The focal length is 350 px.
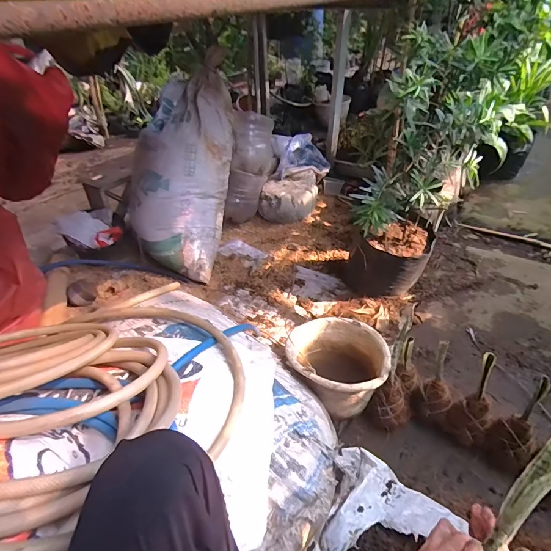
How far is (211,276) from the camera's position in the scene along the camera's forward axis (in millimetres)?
1308

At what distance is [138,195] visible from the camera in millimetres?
1286

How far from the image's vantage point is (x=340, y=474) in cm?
70.0

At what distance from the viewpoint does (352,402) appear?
0.804 m

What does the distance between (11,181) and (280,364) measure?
3.144 feet

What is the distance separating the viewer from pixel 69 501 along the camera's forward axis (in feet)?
1.327

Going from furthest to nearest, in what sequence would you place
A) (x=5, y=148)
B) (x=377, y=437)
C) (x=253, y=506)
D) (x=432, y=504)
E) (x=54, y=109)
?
1. (x=54, y=109)
2. (x=5, y=148)
3. (x=377, y=437)
4. (x=432, y=504)
5. (x=253, y=506)

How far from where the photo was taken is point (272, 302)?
1.233 m

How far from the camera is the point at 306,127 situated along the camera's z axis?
2.570m

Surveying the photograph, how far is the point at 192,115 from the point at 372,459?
112.3cm

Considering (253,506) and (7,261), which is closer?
(253,506)

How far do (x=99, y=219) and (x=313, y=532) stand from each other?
4.154ft

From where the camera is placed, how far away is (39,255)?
4.762ft

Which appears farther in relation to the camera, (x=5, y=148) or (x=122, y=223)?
(x=122, y=223)

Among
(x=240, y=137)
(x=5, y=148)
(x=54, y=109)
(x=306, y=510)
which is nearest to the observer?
(x=306, y=510)

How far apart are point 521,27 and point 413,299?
6.726 ft

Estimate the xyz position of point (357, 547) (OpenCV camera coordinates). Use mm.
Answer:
(145, 481, 622)

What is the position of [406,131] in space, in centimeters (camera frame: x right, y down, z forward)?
(34.9, -38.4, 93.6)

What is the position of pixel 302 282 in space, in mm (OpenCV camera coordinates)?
(98, 26, 1300)

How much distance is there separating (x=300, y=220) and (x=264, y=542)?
4.154 feet

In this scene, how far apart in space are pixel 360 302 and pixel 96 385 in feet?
2.702

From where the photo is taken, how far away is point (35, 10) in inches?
11.05

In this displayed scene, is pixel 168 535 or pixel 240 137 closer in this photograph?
pixel 168 535
